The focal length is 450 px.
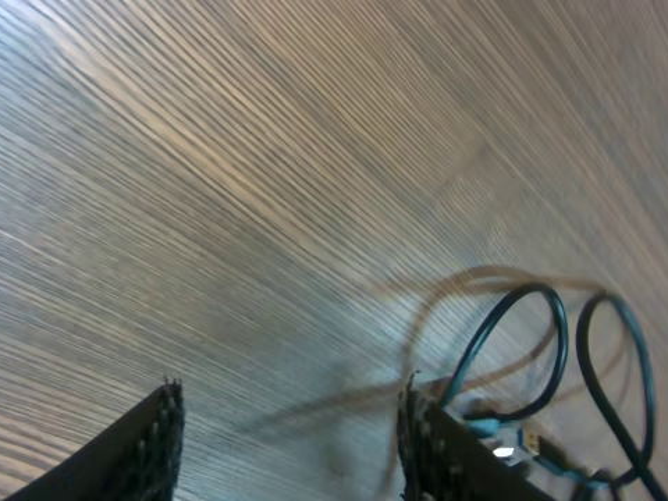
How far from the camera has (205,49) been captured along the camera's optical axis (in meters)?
0.16

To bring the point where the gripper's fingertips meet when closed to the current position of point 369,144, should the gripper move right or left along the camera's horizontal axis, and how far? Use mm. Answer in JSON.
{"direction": "right", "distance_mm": 24}

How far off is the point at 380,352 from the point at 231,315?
8.3 cm

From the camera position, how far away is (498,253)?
0.25 m

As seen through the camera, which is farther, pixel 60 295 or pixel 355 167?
pixel 355 167

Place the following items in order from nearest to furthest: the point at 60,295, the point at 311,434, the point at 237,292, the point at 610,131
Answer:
the point at 60,295 → the point at 237,292 → the point at 311,434 → the point at 610,131

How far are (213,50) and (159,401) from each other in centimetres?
13.1

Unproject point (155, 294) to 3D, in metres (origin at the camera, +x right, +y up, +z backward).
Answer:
(-0.072, -0.018, -0.177)

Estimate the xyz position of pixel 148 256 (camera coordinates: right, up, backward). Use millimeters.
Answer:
(-73, -2, -172)

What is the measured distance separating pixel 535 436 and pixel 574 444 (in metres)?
0.04

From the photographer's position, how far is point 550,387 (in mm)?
300

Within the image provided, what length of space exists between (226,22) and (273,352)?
5.47 inches

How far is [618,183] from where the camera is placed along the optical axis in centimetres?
27.4

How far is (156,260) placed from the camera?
0.17 m

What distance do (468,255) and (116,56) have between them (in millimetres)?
185

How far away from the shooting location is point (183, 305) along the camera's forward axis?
0.601 ft

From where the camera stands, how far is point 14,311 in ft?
0.51

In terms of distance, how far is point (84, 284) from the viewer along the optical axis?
0.540ft

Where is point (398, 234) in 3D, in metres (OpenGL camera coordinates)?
(0.030, 0.008, -0.219)

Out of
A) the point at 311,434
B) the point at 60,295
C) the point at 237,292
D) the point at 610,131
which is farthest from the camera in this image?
the point at 610,131

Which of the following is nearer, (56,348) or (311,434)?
(56,348)

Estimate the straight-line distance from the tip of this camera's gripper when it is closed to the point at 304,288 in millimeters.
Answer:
112

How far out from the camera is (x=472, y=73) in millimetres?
213

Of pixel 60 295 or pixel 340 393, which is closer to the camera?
pixel 60 295

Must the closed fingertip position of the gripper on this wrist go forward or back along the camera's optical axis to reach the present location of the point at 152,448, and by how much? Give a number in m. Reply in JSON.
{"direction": "back", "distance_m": 0.022}

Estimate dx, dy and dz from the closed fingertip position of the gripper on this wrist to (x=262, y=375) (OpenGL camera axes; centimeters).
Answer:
(-2.5, -2.4, -11.3)

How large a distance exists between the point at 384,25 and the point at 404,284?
0.12 meters
